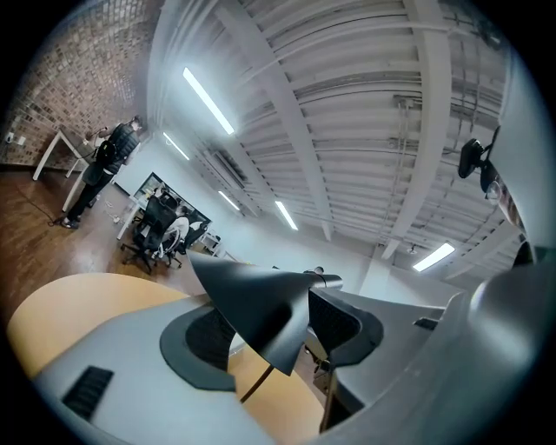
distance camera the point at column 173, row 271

Roughly 2.024 m

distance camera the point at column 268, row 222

Roughly 5.071 m

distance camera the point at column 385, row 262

Roughly 2.609 m

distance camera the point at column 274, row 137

Roughly 2.112 m

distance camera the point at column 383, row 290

Roughly 2.326 m

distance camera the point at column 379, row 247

Roughly 2.852 m

